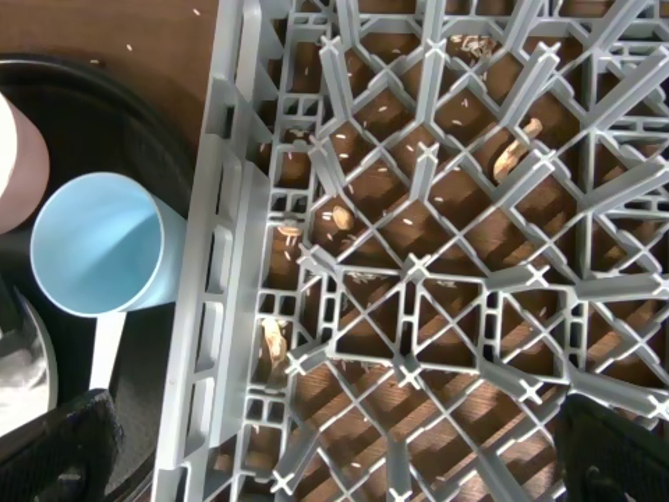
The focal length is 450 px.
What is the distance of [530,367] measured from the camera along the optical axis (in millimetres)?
278

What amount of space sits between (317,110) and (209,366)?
0.603ft

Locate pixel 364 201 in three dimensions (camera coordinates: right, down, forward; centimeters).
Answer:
(2.0, -3.4, 31.0)

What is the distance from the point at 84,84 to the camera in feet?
1.100

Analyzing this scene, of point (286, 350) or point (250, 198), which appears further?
point (286, 350)

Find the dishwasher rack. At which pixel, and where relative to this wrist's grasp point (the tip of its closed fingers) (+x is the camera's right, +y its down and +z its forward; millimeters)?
(445,279), offset (71, -17, 192)

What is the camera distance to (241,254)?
0.265m

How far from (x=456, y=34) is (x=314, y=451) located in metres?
0.284

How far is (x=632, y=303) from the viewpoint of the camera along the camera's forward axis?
0.902 ft

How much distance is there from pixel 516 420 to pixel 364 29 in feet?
0.907

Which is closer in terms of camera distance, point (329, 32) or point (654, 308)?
point (654, 308)

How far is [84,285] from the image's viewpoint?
10.10 inches

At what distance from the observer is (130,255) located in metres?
0.305

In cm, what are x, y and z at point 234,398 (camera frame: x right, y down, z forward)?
(-5.9, 8.8, 26.9)

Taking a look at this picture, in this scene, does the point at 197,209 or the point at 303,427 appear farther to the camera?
the point at 303,427

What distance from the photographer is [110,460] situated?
0.094 m

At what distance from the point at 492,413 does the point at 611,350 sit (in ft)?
0.261

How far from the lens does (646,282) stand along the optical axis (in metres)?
0.204
